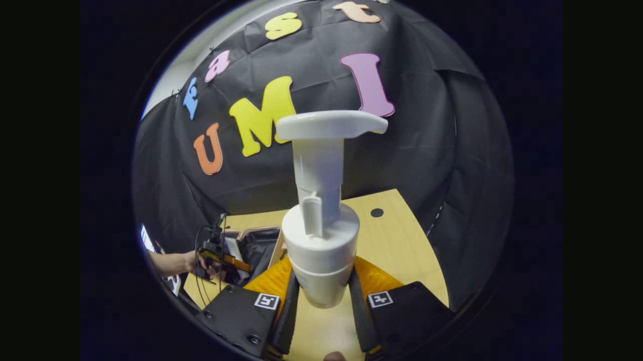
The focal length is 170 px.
Could you check which is nearer to the camera, the suitcase @ (x=261, y=245) or the white pump bottle @ (x=321, y=235)?
Answer:
the white pump bottle
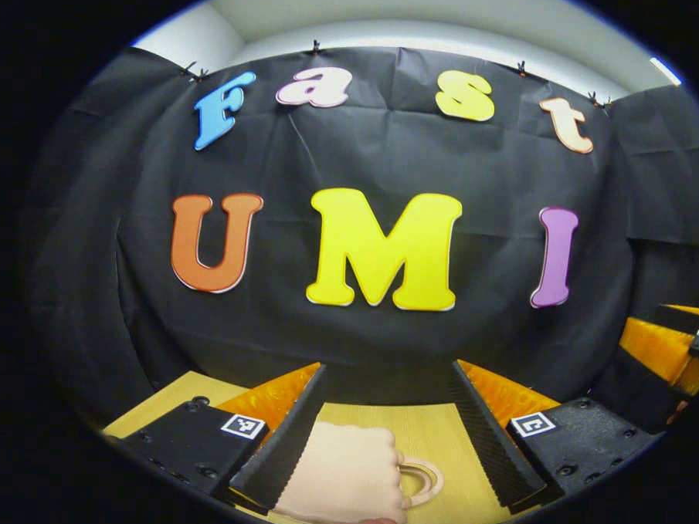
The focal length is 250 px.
Could you check which is nearer to the camera, point (x=581, y=288) or the desk @ (x=442, y=443)?
Answer:
the desk @ (x=442, y=443)
